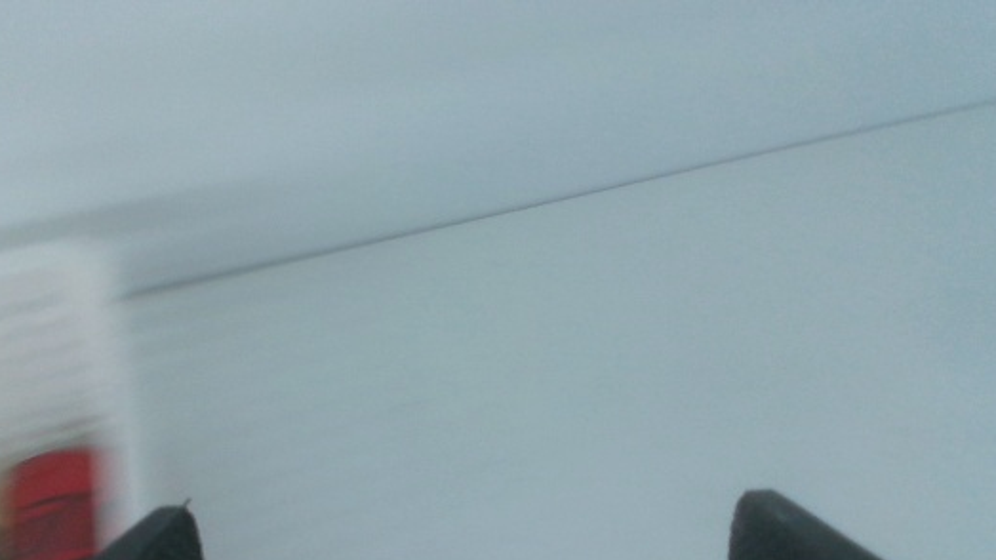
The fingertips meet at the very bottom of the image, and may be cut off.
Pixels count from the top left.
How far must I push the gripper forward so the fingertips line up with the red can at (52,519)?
25.1 cm along the approach axis.
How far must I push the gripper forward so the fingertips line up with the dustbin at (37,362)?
27.1 cm along the approach axis.
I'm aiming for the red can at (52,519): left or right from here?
From what I can see, left.
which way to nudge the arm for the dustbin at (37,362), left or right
Left, as far as I can tell.
